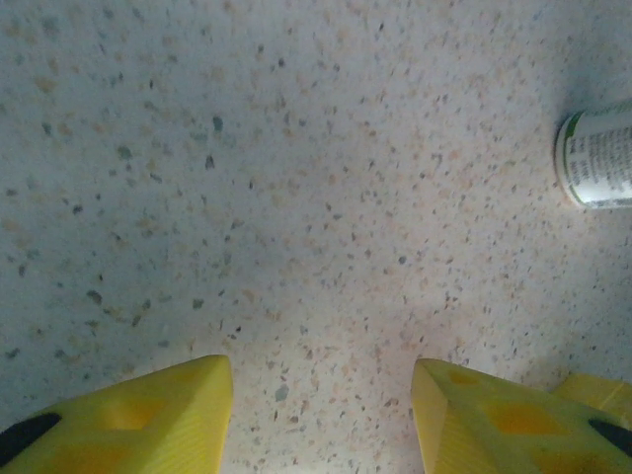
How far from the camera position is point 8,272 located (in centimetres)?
8.9

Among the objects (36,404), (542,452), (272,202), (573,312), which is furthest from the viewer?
(573,312)

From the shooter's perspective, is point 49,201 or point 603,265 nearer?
point 49,201

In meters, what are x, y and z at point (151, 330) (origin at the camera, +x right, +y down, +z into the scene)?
(-0.044, 0.025, 0.103)

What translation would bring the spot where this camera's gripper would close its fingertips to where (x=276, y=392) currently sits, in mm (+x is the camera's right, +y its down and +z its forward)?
(-14, 14, 25)

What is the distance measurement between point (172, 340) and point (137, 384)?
3.1 cm

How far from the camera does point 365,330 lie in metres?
0.13

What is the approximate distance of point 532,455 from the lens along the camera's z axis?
57 millimetres

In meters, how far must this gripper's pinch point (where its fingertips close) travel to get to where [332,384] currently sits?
0.04

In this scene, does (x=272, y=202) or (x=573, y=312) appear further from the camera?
(x=573, y=312)

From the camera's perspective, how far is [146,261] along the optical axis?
0.10 m

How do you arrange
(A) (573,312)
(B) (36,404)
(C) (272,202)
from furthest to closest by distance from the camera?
(A) (573,312)
(C) (272,202)
(B) (36,404)

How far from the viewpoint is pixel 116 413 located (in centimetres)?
7.0

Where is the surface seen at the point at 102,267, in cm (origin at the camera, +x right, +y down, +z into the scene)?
(-5.5, 0.8, 9.8)

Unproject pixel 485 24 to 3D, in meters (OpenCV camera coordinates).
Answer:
(0.074, -0.093, 0.167)

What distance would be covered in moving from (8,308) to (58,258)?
1.5 centimetres

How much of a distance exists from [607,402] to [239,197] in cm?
17.8

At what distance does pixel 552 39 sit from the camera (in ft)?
0.62

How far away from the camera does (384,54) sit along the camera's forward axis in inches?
5.55

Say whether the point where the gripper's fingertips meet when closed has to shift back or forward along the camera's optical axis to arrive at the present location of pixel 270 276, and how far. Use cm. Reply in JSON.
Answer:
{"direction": "forward", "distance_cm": 2.5}

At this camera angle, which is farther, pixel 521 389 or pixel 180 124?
pixel 180 124

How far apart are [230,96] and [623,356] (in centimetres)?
24.8

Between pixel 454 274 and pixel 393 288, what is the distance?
31mm

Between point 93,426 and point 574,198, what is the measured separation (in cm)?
21.2

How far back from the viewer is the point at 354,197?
13.3 cm

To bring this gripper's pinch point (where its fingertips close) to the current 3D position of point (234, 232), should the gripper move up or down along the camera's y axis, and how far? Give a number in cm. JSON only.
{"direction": "up", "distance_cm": 3.5}

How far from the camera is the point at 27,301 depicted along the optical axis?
3.55 inches
